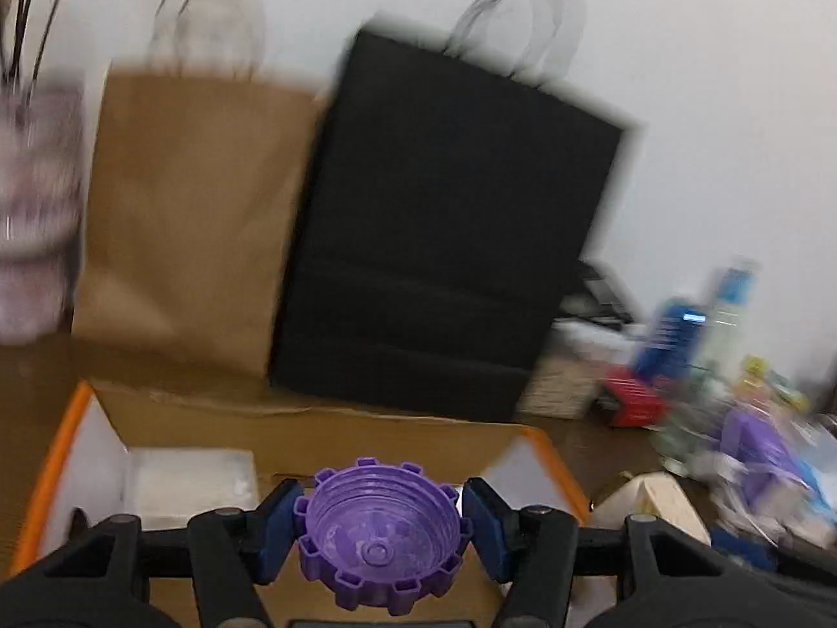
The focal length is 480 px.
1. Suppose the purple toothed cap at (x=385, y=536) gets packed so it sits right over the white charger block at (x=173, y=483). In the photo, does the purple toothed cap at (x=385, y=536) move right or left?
left
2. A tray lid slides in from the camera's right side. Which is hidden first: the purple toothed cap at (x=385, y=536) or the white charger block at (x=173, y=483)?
the purple toothed cap
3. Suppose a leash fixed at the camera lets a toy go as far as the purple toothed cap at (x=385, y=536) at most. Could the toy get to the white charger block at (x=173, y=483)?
no
